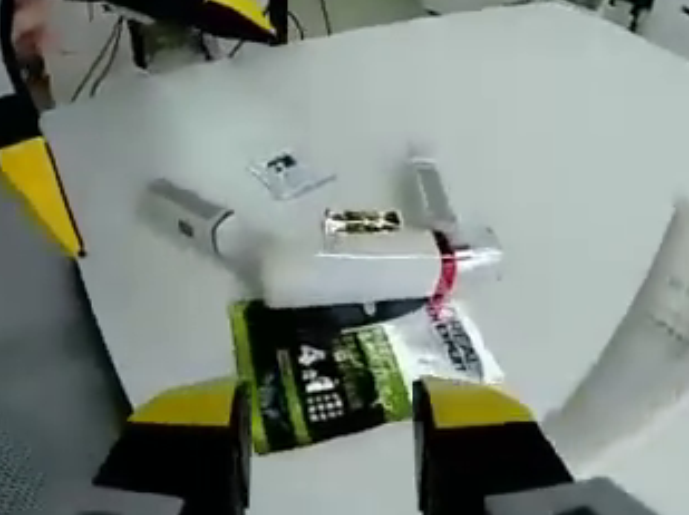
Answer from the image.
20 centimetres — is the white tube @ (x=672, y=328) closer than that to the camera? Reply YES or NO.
YES
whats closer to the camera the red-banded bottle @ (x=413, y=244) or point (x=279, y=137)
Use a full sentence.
Out of the red-banded bottle @ (x=413, y=244) and point (x=279, y=137), closest to the camera is the red-banded bottle @ (x=413, y=244).
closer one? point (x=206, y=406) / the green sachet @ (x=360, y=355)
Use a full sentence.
In this photo, of point (x=206, y=406) and the green sachet @ (x=360, y=355), the one closer to the camera is point (x=206, y=406).
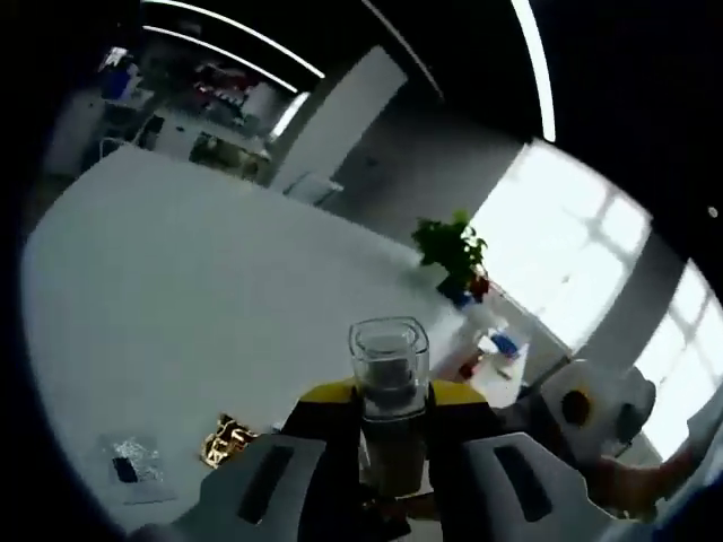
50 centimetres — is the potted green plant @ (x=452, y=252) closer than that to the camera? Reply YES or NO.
NO
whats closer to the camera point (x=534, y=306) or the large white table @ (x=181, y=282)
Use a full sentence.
Out of point (x=534, y=306) and the large white table @ (x=181, y=282), closest to the camera is the large white table @ (x=181, y=282).
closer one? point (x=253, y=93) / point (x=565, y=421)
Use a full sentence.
In this photo, of point (x=253, y=93) and point (x=565, y=421), the one closer to the camera is point (x=565, y=421).
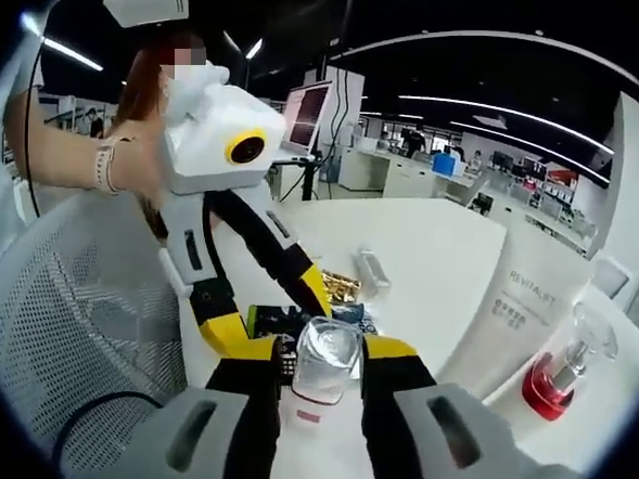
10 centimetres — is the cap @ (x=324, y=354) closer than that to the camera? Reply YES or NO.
YES
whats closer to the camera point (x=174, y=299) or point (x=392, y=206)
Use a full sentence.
Out of point (x=174, y=299) and point (x=392, y=206), closest to the camera is point (x=174, y=299).
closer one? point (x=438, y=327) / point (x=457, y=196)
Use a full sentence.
In this photo, of point (x=438, y=327) and point (x=457, y=196), the one closer to the camera is point (x=438, y=327).
